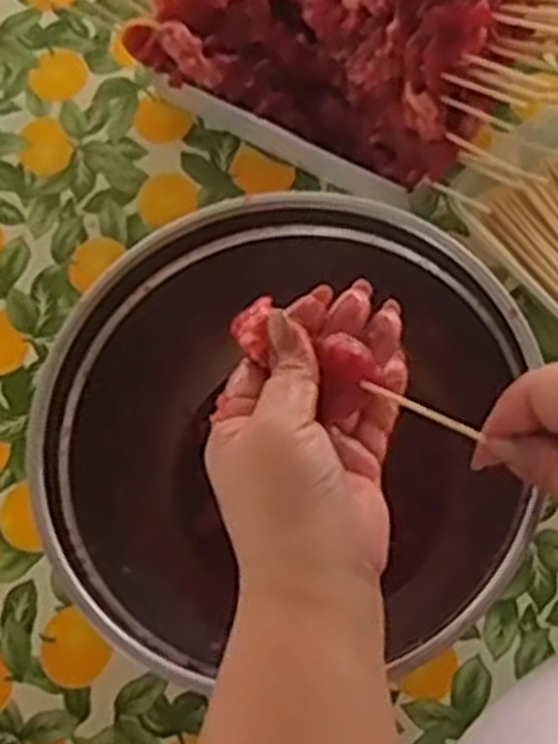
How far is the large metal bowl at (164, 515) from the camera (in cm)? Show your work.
Edge pixels: (30, 495), (539, 495)
Physical size ~ 30.5 cm
Size in the image = 539 - 30 = 509 px
Focal length ~ 980 px
Depth = focal length * physical size / size in the image = 980 * 30.5 / 509 = 58.7 cm
